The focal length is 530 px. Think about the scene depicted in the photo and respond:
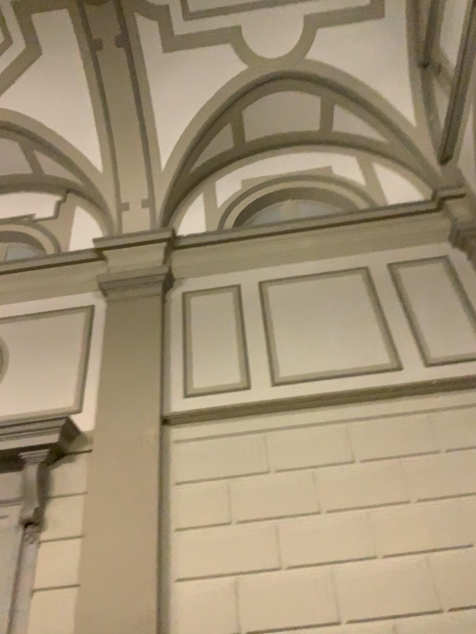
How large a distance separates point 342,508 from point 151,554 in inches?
54.7

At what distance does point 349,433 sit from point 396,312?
1307 mm

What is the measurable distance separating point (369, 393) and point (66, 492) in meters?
2.55

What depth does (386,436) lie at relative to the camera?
4.13m

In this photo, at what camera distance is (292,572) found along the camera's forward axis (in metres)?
3.61

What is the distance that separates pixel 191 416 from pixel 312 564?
1.49 m

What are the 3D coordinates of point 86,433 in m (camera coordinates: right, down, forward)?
(-1.23, 1.00, 4.34)

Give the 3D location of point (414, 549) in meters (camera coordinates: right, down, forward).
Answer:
(1.20, 1.62, 3.59)

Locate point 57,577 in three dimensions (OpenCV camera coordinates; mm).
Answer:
(-1288, 1909, 3799)

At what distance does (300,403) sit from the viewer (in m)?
4.39

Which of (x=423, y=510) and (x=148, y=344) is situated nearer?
(x=423, y=510)

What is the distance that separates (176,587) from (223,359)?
6.17 ft

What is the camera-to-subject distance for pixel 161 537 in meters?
3.88

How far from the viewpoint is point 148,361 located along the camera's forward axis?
473cm

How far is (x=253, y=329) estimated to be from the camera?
498cm

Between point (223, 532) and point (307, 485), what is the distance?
0.71 metres

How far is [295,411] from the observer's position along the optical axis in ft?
14.3

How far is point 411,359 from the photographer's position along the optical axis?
452 cm

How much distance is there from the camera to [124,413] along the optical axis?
441 cm
